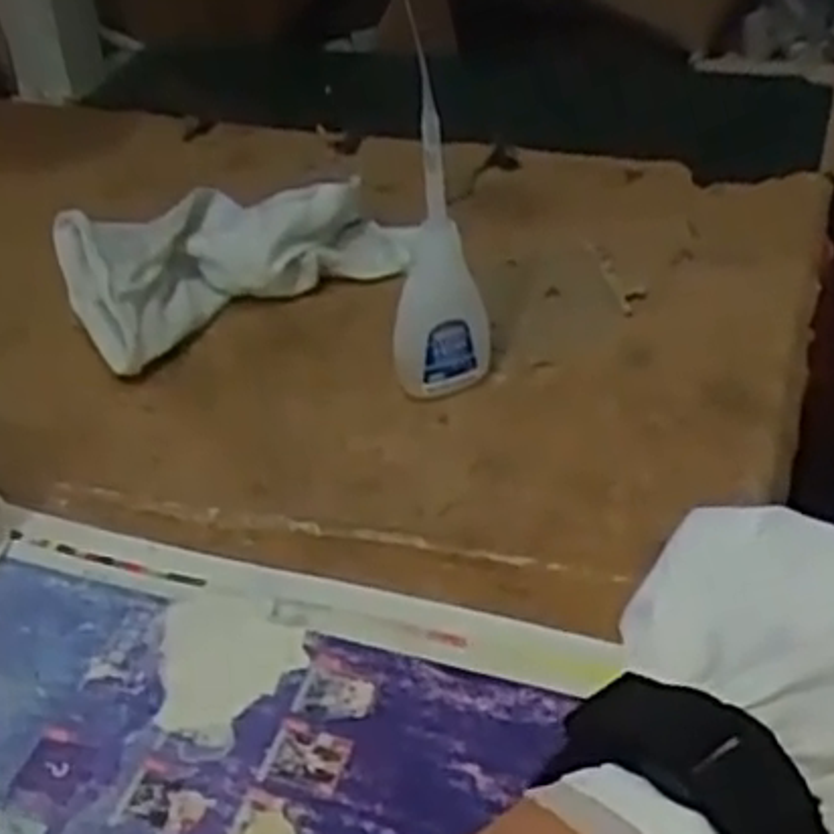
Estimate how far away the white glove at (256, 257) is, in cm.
50.7
